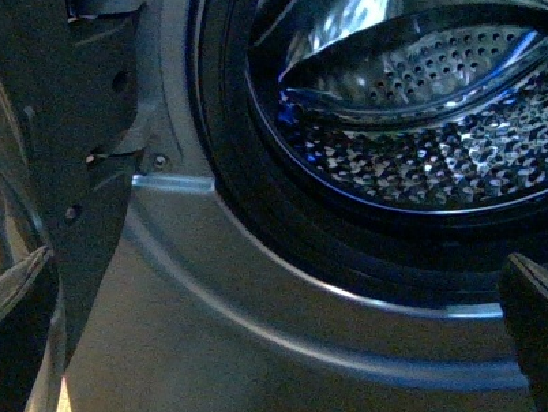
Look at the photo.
[request] farther from camera: the spot at pixel [291, 392] than the hinge at [122, 78]?
A: No
B: Yes
[reply] B: Yes
[request] farther from camera: the spot at pixel [104, 48] than the spot at pixel [383, 81]?
A: Yes
B: No
[reply] B: No
[request] farther from camera: the spot at pixel [412, 67] than the spot at pixel [359, 257]?
A: No
B: Yes
[reply] B: Yes
[request] farther from camera: the spot at pixel [515, 97] than the spot at pixel [398, 378]?
A: Yes
B: No
[reply] A: Yes
[request] Measure the hinge at [122, 78] to the spot at pixel [383, 81], straight line.
A: 0.566 meters
B: 0.234 meters
C: 0.150 meters
D: 0.363 meters
[reply] A: 0.566 meters
[request] Please give distance of the spot at pixel [104, 48] from the spot at pixel [398, 378].
A: 0.353 meters
B: 0.165 meters
C: 0.077 meters
D: 0.756 meters
[reply] A: 0.353 meters
